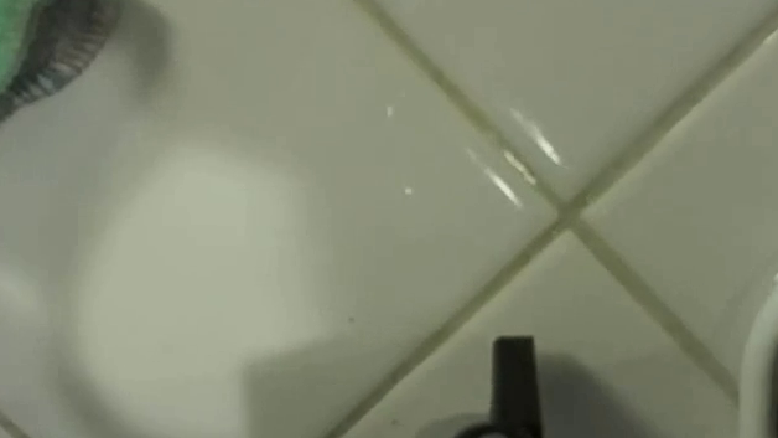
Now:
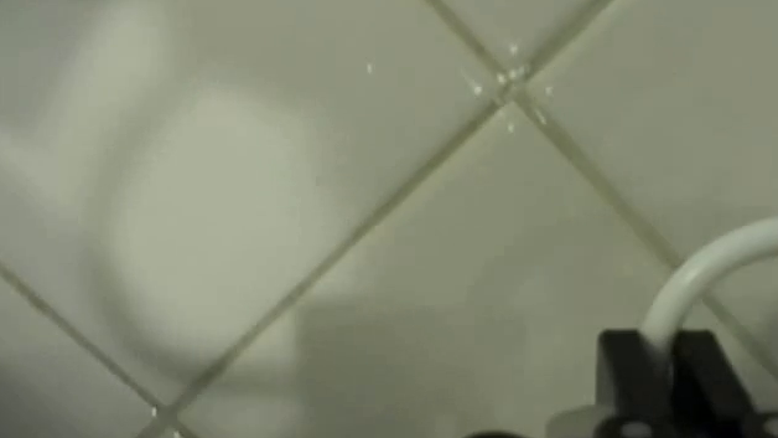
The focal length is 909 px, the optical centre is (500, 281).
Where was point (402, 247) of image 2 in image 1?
[445, 387]
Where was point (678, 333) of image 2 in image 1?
moved
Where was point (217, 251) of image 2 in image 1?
[240, 393]
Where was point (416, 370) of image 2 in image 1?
out of view
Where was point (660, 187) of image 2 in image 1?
[734, 320]
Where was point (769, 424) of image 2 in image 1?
on the gripper
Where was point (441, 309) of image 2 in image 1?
out of view
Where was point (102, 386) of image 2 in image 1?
out of view
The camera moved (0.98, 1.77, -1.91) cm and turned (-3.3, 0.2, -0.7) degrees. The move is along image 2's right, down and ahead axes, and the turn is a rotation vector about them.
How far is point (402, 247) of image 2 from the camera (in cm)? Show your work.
In image 1: (445, 387)
Lens distortion: small
With the camera's turn undone = (445, 387) rotated by (3.3, -0.2, 0.7) degrees = (441, 334)
Disparity in y = 334 - 247 = 87 px
Pixels from centre = 334 - 281 = 53 px
Depth = (focal length * move down - pixels from centre * move ahead) / disparity = (909 * 1.77 - 53 * (-1.91)) / 87 = (1608.93 - (-101.23)) / 87 = 1710.16 / 87 = 19.7 cm
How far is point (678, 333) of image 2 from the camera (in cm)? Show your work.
In image 1: it moved, so can't triangulate
Estimated depth ~ 16.8 cm
